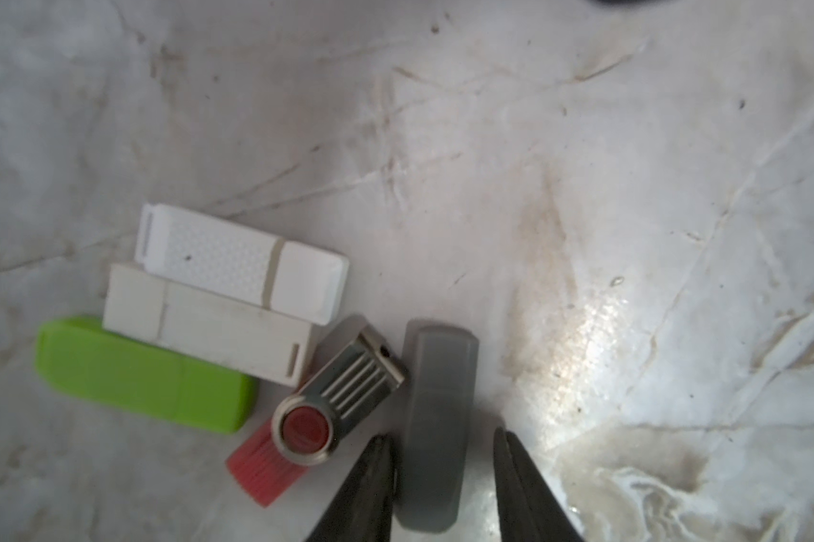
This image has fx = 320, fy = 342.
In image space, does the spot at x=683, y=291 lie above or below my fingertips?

Above

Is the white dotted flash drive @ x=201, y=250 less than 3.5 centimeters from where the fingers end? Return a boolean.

False

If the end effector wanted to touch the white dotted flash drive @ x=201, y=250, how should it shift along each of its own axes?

Left: 5.9 centimeters, up: 5.6 centimeters, forward: 0.8 centimeters

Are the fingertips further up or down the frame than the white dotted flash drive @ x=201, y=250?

Down

